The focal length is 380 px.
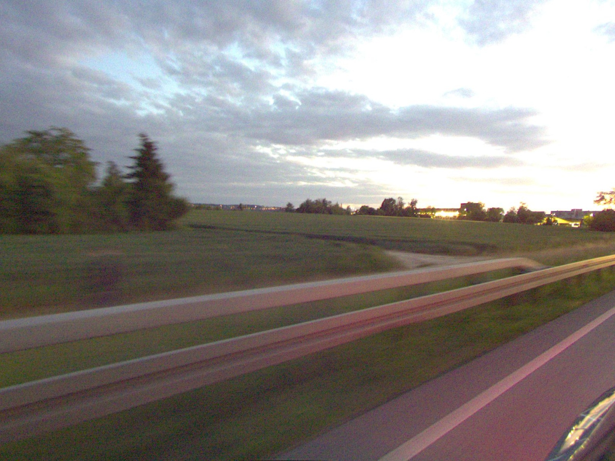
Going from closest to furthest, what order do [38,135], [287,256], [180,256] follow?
[180,256]
[287,256]
[38,135]

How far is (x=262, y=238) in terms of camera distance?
1078 inches

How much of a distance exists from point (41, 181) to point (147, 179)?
923 centimetres

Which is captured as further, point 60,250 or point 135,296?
point 60,250

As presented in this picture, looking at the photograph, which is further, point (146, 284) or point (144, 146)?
point (144, 146)

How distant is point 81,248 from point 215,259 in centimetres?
763

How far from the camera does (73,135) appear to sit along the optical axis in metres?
45.1

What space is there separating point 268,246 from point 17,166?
71.7 feet

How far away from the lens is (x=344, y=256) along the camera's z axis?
1764 centimetres

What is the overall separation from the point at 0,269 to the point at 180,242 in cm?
1156

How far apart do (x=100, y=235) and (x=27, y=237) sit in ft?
15.3

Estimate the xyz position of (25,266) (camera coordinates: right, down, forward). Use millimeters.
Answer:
(-8865, 1090, 11500)

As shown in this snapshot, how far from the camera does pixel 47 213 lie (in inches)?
1139

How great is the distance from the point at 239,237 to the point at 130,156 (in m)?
18.2

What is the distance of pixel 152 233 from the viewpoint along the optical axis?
97.9ft

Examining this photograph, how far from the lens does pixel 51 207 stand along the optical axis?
28220mm

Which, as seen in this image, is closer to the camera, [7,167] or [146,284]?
[146,284]

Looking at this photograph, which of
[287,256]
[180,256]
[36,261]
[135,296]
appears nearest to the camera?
[135,296]

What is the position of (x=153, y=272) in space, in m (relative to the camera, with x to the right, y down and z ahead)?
(-5.13, 1.34, 12.43)

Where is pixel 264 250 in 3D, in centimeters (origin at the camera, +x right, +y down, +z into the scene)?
(-212, 93, 1859)

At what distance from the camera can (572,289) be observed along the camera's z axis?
955 cm

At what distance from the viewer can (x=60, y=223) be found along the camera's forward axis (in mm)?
29091

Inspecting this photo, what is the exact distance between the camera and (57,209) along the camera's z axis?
28.5 metres
